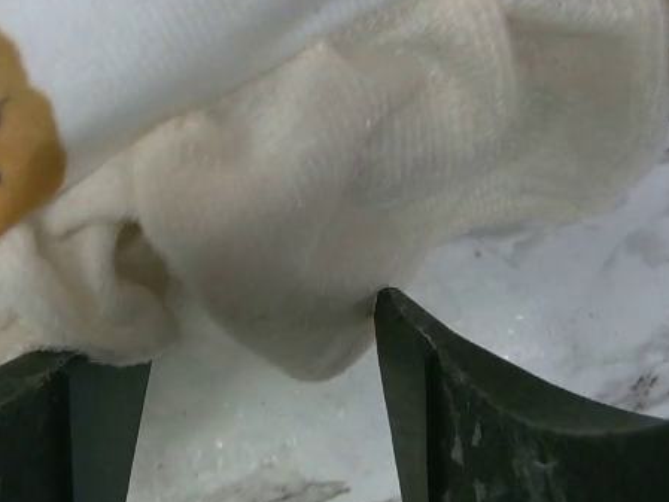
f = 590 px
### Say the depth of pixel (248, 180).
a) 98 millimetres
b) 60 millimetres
a

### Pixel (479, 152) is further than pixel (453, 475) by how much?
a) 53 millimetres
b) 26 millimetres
b

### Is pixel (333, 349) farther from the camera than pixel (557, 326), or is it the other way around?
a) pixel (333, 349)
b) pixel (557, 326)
b

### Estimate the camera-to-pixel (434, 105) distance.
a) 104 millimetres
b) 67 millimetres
a

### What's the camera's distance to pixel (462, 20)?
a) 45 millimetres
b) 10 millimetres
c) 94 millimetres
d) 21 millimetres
c

